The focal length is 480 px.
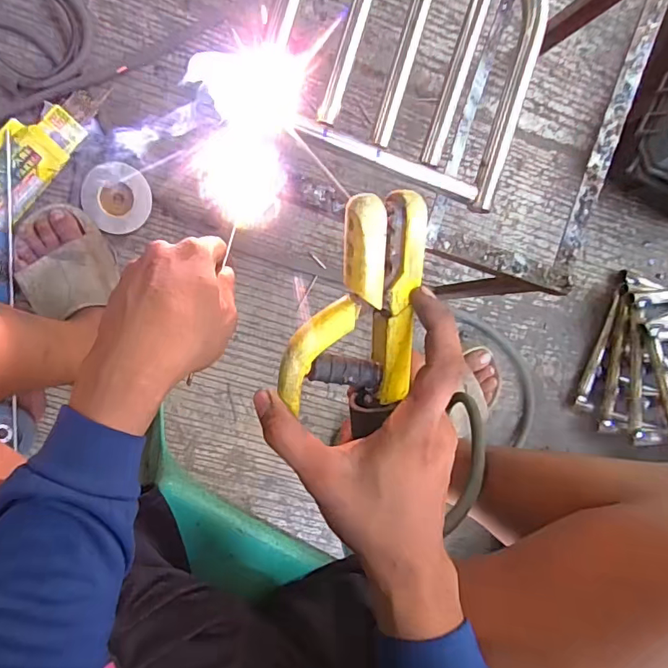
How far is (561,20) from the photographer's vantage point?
678 millimetres

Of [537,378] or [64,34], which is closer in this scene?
[64,34]

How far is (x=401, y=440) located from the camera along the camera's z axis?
278 millimetres

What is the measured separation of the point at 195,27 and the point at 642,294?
0.796 m

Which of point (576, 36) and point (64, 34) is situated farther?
point (576, 36)

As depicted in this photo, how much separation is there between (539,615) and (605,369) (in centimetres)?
61.9

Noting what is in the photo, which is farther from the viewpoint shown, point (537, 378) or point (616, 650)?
point (537, 378)

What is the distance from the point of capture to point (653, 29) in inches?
20.69

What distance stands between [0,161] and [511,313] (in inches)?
31.64

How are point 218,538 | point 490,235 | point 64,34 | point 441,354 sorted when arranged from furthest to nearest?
point 490,235 → point 64,34 → point 218,538 → point 441,354

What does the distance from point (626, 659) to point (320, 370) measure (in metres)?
0.245

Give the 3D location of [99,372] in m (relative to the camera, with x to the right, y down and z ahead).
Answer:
(-0.128, 0.021, 0.247)

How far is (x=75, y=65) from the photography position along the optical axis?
0.626 m

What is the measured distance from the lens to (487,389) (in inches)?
31.78

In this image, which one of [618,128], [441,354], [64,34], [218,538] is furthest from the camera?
[64,34]

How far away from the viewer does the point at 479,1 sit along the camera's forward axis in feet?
1.532

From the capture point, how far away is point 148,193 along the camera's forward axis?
65.9cm

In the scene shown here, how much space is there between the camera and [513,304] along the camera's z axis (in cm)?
84.4

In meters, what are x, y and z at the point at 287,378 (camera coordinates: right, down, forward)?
(-0.030, 0.026, 0.286)

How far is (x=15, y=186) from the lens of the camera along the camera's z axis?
60.4 cm

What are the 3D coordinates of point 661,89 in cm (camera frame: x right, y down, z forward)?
(47.6, -36.3, 78.1)

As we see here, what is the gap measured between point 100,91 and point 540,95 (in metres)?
0.683

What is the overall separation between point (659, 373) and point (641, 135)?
0.363m
